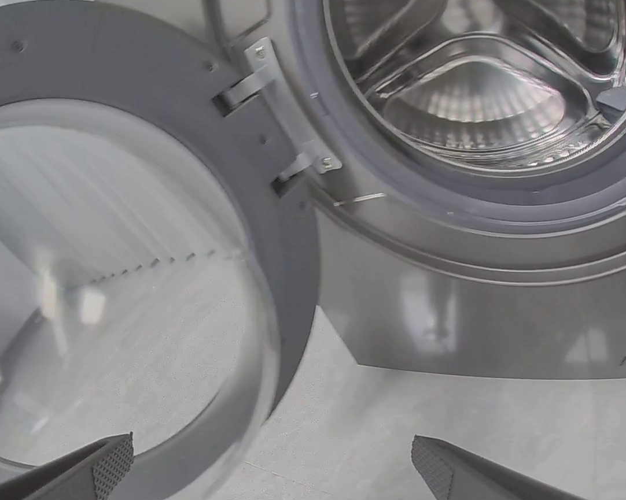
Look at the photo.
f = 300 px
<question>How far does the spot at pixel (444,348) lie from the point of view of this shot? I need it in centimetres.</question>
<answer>Around 41.4 centimetres.</answer>
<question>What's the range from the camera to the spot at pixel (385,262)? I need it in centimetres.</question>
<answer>The camera is 34.1 centimetres from the spot at pixel (385,262).</answer>
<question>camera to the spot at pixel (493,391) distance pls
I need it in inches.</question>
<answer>16.6 inches or so.</answer>
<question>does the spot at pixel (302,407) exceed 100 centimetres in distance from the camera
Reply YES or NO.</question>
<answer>NO</answer>
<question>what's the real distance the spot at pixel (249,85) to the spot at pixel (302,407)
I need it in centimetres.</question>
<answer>Straight line: 55.1 centimetres.</answer>
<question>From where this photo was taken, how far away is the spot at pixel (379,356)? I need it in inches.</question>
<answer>It's roughly 19.5 inches from the lens.</answer>
